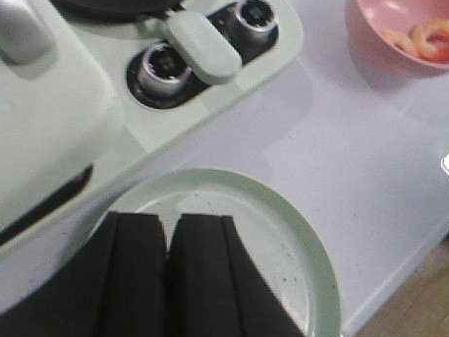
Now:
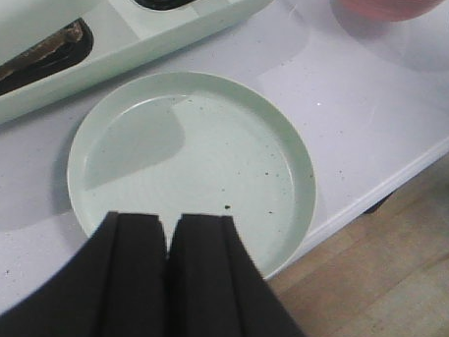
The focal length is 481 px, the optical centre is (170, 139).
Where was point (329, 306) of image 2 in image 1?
hidden
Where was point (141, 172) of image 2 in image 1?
hidden
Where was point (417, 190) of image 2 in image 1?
hidden
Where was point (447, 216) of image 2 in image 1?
hidden
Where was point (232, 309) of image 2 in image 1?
on the gripper
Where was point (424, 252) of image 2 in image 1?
hidden
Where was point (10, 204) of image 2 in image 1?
out of view
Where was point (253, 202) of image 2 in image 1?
hidden
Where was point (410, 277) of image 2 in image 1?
hidden
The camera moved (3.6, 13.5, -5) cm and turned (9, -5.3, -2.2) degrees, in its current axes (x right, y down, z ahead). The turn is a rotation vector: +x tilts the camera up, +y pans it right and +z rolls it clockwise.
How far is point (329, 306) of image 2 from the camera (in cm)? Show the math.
Same point in image 1: hidden, so can't triangulate
Estimated depth ≈ 114.3 cm
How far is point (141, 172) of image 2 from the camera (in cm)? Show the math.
Same point in image 1: hidden, so can't triangulate
Estimated depth ≈ 36.9 cm
